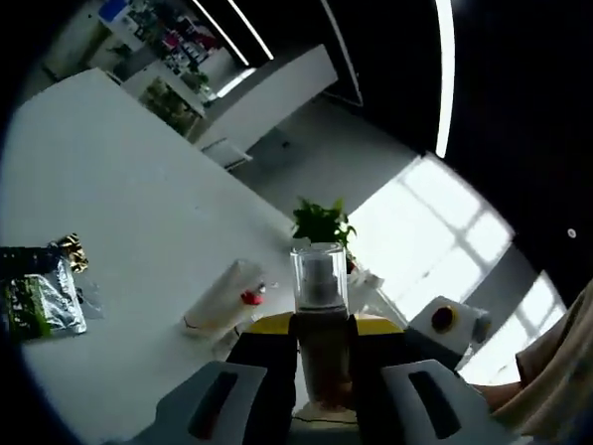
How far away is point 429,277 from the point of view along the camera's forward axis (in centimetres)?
192.3

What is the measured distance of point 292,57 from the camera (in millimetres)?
2113

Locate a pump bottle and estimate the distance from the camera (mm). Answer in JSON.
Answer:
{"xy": [320, 308], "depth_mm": 104}

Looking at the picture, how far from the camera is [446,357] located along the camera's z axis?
12.4 cm

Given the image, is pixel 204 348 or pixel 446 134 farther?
pixel 446 134

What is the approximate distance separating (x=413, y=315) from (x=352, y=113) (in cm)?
298.7

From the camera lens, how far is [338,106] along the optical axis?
308.7 cm

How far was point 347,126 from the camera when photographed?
289.4 centimetres

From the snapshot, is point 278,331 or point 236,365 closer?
point 236,365

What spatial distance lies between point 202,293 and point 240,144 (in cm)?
271.1

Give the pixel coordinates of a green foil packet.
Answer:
(39, 296)

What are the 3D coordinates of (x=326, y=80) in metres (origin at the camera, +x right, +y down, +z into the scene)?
(0.376, -2.008, 2.471)

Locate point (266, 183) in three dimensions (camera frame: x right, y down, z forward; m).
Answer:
(-0.454, -0.591, 3.129)

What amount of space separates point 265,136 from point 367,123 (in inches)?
67.31

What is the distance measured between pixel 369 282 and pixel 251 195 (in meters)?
0.867

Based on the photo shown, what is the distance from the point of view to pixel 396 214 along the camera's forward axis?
229.6 centimetres

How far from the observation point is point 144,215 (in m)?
0.373

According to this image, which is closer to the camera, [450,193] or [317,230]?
[317,230]

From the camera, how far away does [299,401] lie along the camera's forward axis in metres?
0.311

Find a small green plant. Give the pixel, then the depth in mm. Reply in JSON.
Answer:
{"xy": [322, 222], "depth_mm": 1085}
